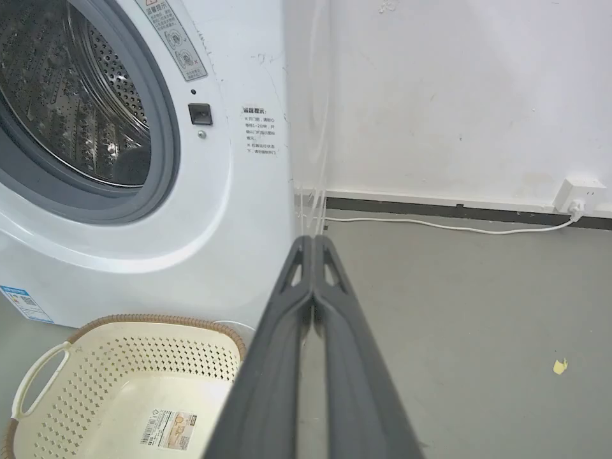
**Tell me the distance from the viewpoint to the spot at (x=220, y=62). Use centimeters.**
About 26.8 centimeters.

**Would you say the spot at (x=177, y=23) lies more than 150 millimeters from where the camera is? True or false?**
True.

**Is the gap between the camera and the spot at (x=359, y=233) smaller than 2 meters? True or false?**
True.

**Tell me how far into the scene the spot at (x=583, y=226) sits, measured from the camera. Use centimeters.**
About 89.7 centimeters.

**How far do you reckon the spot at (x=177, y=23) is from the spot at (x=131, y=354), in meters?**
About 0.537 meters.

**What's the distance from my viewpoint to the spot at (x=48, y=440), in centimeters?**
About 42.9 centimeters.

